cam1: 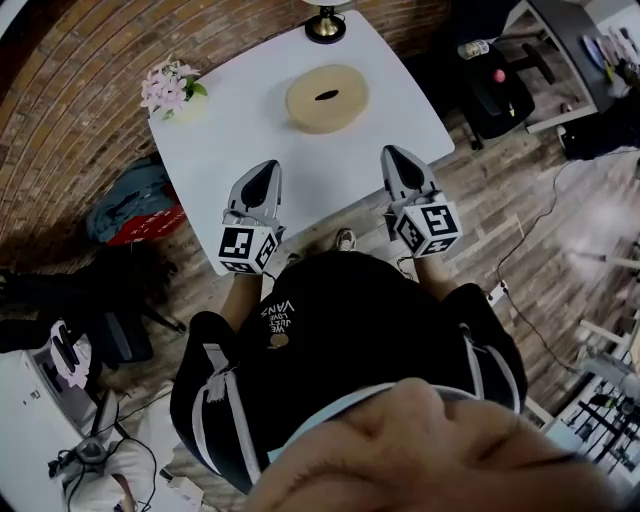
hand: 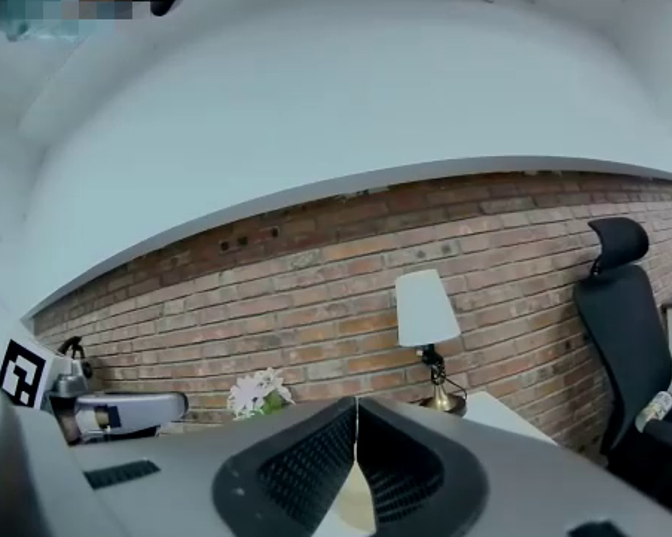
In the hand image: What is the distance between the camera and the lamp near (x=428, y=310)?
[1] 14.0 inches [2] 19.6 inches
[2]
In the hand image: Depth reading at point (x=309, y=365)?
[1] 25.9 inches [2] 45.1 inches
[1]
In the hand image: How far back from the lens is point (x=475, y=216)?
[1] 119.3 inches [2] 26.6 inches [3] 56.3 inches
[2]
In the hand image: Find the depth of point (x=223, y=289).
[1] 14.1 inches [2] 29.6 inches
[2]
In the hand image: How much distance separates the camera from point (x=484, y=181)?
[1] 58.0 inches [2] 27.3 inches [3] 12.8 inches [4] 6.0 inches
[2]
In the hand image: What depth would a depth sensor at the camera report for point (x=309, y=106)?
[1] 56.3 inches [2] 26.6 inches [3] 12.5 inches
[2]
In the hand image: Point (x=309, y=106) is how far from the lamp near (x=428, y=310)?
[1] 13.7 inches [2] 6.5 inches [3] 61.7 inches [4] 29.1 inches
[4]
